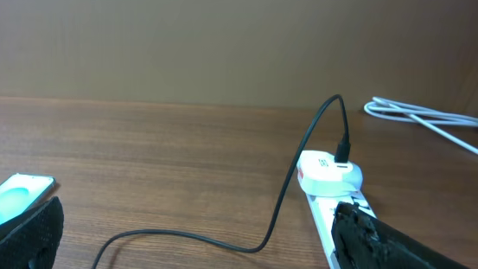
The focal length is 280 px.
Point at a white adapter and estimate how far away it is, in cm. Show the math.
Location: (331, 179)
Opposite edges: (312, 213), (362, 194)
Size in pixels = sqrt((362 - 312)^2 + (213 - 194)^2) = 53 px
Physical size ≈ 6.3 cm
Distance = focal length * physical size / size in pixels = 280 * 6.3 / 53 = 33.3 cm
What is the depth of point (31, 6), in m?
0.581
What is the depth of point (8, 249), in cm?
6.8
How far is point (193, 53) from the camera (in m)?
0.598
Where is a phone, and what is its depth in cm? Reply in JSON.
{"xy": [23, 189], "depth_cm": 36.6}
